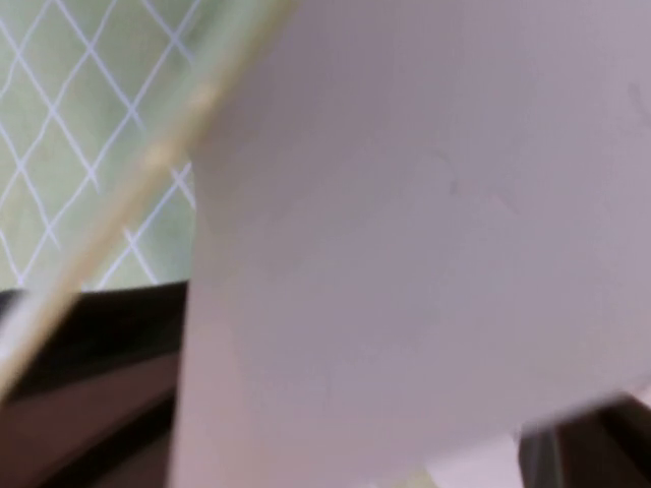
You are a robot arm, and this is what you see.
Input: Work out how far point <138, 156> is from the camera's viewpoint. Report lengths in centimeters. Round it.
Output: 27
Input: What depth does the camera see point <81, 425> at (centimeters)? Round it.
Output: 10
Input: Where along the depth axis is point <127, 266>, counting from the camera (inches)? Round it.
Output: 11
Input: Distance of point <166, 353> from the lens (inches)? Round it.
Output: 5
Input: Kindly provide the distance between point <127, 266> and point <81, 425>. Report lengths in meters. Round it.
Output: 0.18
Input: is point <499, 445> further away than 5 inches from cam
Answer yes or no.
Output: Yes.
